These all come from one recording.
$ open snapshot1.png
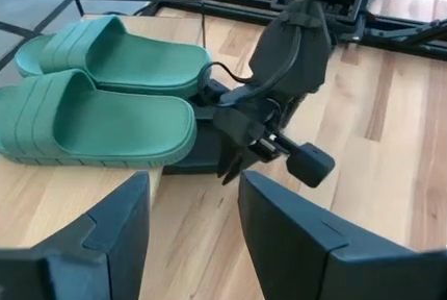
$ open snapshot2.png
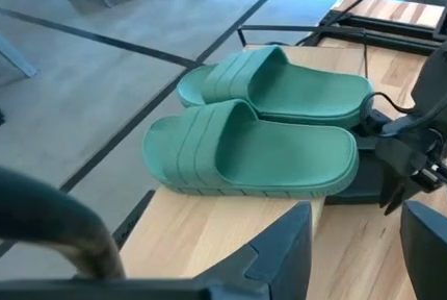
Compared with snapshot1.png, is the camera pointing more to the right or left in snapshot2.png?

left

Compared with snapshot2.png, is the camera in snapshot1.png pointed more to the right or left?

right

